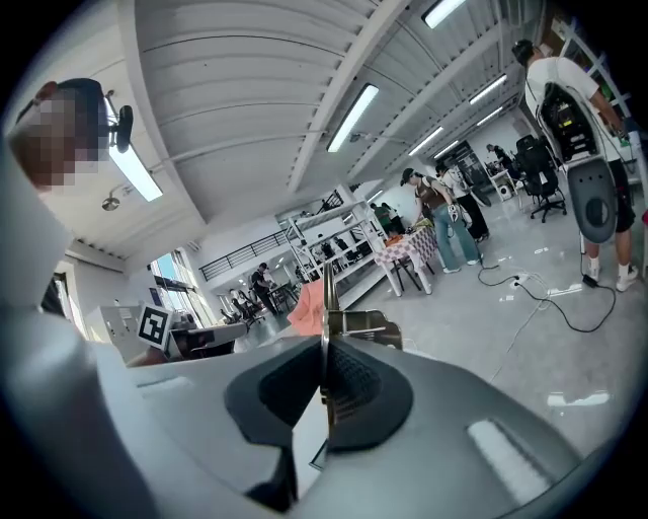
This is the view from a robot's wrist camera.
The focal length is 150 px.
* **depth at pixel (197, 339):** 19 cm.
* **depth to pixel (279, 144):** 191 cm.
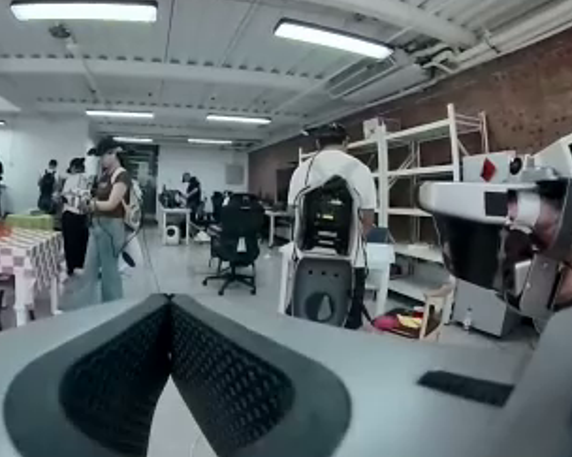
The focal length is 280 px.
* **depth at pixel (273, 179):** 525 cm.
* **depth to pixel (264, 173):** 523 cm.
